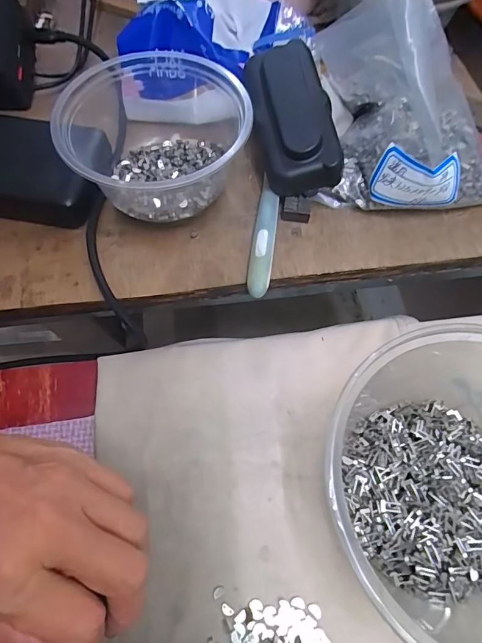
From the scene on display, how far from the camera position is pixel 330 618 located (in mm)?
199

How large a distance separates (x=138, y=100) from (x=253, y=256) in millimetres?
154

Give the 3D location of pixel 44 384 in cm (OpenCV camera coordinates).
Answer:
(-12.7, 4.0, 26.0)

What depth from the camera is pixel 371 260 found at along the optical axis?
10.27 inches

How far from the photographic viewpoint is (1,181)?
259 millimetres

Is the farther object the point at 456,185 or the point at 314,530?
the point at 456,185

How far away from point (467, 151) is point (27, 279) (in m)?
0.289

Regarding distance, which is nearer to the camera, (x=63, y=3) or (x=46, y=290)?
(x=46, y=290)

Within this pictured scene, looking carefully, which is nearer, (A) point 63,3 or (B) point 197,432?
(B) point 197,432

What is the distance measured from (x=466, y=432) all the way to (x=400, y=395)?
0.135 feet

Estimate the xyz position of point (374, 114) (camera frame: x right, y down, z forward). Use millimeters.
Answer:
(92, -141, 276)

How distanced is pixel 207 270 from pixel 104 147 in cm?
12.4

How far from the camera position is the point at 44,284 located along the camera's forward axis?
254 millimetres

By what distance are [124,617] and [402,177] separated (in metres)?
0.268

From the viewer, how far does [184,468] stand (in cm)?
23.0

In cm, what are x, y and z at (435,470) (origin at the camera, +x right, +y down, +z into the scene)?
(10.5, 8.0, 21.6)

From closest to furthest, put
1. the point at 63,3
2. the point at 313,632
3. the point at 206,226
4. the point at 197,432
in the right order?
the point at 313,632
the point at 197,432
the point at 206,226
the point at 63,3

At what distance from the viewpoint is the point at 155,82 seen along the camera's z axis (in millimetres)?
282

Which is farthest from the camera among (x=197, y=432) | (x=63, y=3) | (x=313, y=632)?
(x=63, y=3)

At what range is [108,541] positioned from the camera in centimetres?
16.9

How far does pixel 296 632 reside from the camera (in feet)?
0.643

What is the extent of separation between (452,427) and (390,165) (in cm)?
16.0

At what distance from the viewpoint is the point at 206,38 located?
0.883 ft
